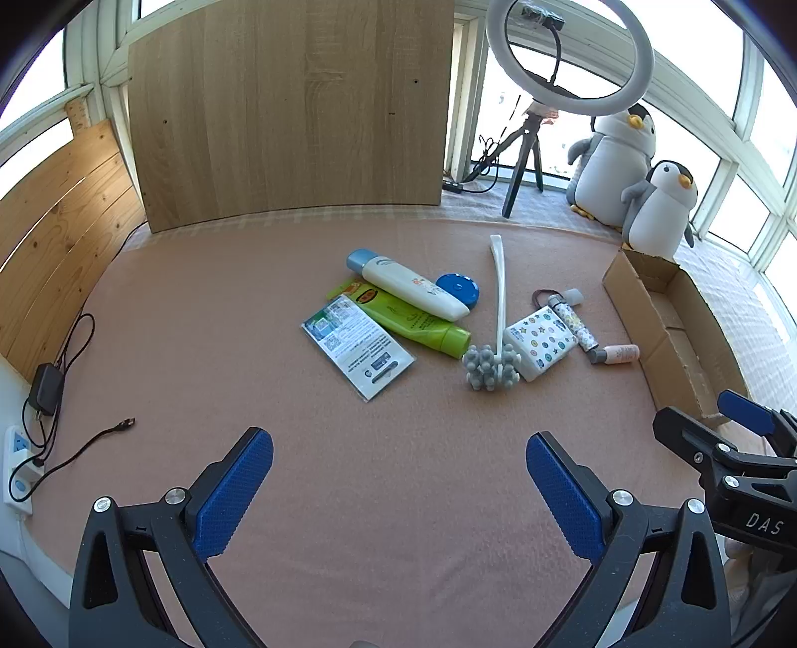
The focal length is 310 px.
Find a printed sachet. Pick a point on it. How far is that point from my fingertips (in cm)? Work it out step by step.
Where the fingertips would meet: pixel (399, 420), depth ≈ 13.1 cm
Printed sachet: pixel (357, 345), depth ≈ 28.0 cm
Ahead = object depth − fingertip depth = 28.0 − 13.1 = 14.9 cm
Right of the fingertips ≈ -3.9 cm
Down from the fingertips ≈ -3.0 cm
Distance = √(ahead² + right² + down²) = √(14.9² + (-3.9)² + (-3.0)²) = 15.7 cm
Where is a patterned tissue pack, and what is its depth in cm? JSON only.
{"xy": [541, 341], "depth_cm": 27.0}
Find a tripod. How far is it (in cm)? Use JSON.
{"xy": [528, 148], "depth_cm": 40.6}
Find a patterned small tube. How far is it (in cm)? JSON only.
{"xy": [576, 318], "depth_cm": 31.5}
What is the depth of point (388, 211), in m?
0.448
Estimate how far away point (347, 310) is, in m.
0.301
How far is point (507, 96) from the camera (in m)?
0.433
